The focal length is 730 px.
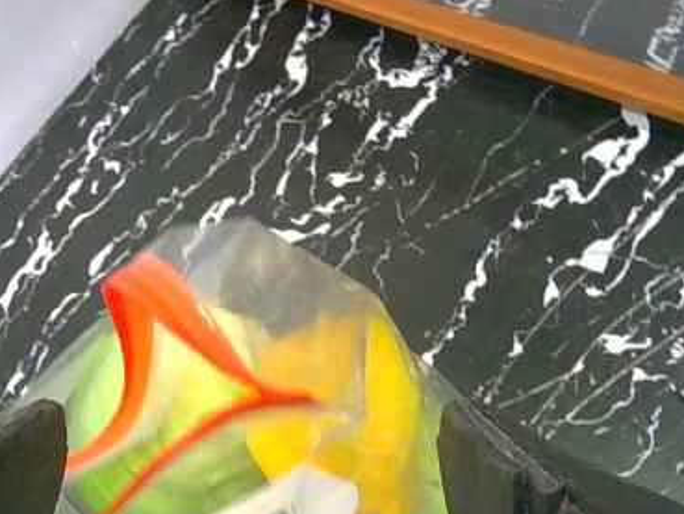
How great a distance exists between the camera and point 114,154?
540mm

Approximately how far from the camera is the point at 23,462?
0.117m

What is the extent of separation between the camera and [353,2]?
0.489m

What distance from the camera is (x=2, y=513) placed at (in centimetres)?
10.7

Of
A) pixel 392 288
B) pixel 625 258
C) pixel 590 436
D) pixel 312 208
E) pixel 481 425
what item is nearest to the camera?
pixel 481 425

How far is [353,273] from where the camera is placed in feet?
1.391

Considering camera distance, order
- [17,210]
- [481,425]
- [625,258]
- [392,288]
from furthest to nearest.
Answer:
1. [17,210]
2. [392,288]
3. [625,258]
4. [481,425]

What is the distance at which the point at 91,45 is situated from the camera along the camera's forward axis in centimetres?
59.8

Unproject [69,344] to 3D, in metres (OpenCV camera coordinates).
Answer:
(-0.182, 0.058, 0.472)

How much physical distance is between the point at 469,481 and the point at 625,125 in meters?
0.328

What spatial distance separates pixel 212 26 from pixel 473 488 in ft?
1.652

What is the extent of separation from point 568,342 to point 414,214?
0.116 meters

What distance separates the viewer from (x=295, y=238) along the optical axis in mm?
449

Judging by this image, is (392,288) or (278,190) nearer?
(392,288)

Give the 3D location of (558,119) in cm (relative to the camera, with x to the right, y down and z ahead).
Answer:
(12.1, -7.6, 42.6)

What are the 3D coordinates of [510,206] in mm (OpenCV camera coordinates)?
(92, -27, 410)

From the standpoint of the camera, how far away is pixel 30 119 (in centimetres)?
58.4

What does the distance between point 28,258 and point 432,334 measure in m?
0.311

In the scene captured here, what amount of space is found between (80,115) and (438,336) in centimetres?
35.2

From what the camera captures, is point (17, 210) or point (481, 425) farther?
point (17, 210)

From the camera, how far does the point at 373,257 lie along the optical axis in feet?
1.393

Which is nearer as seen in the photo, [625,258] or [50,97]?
[625,258]

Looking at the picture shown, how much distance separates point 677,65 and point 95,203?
1.247 feet
